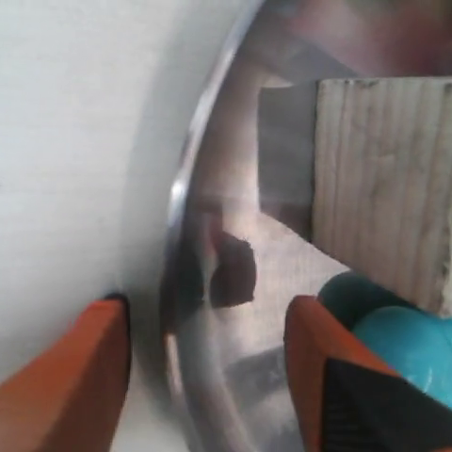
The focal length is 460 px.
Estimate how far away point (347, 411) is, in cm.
7.8
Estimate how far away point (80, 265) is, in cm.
11.4
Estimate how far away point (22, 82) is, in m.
0.099
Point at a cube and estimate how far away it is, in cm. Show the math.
Pixel: (386, 188)
Endpoints: (410, 78), (410, 300)
Size in pixels = 300 - 78 = 222 px
True size ~ 4.8 cm
Depth = focal length * true size / size in pixels = 460 * 4.8 / 222 = 9.9 cm
